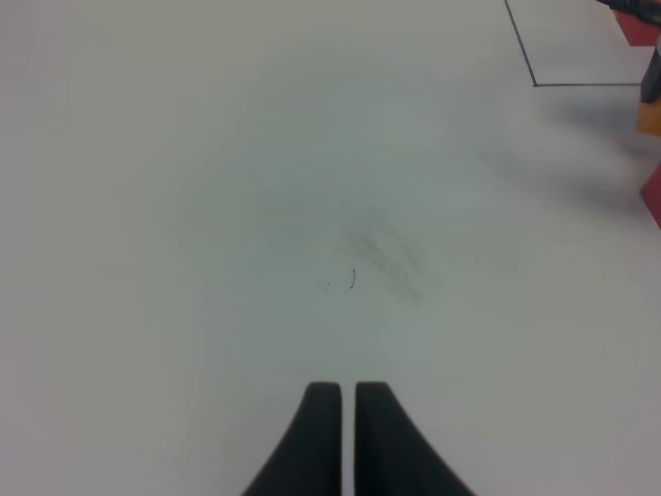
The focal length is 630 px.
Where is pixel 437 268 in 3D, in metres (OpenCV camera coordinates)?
(0.066, 0.014, 0.384)

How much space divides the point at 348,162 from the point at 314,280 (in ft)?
0.317

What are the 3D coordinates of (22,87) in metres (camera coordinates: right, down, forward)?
(-0.226, -0.116, 0.466)

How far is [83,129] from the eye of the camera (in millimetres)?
444

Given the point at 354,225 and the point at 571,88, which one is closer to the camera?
the point at 354,225

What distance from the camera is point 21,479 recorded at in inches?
12.23

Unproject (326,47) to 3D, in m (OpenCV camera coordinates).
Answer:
(-0.002, -0.156, 0.499)

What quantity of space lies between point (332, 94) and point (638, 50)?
249 millimetres

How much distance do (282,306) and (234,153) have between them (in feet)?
0.410

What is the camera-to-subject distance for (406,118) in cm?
45.5

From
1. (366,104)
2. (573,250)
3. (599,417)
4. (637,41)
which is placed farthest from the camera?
(637,41)

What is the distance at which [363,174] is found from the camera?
1.397 ft

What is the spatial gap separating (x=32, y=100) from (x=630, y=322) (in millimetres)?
426

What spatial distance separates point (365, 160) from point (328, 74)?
90mm

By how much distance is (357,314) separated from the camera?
36.6cm

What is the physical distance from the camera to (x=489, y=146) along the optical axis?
44.1cm

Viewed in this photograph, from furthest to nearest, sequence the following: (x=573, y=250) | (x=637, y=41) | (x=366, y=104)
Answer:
(x=637, y=41) > (x=366, y=104) > (x=573, y=250)

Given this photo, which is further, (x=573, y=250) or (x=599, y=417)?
(x=573, y=250)

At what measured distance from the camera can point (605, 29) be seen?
1.707 feet

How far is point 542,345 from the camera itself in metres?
0.357

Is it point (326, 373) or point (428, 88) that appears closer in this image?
point (326, 373)

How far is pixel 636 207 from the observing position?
412 millimetres

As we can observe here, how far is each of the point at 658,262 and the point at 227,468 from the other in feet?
0.921
